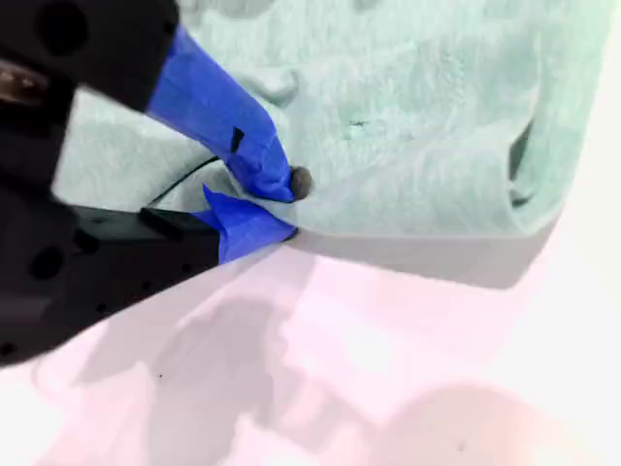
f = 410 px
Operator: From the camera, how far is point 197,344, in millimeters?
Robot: Somewhere near 156 millimeters.
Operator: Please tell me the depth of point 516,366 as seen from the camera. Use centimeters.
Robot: Close to 11.3 centimeters.
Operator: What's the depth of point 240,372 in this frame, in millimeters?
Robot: Point 240,372 sits about 146 millimeters away.
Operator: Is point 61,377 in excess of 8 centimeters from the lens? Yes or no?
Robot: yes
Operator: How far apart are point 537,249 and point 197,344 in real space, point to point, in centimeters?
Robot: Around 12.1 centimeters.
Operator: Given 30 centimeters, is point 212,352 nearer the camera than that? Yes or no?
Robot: yes
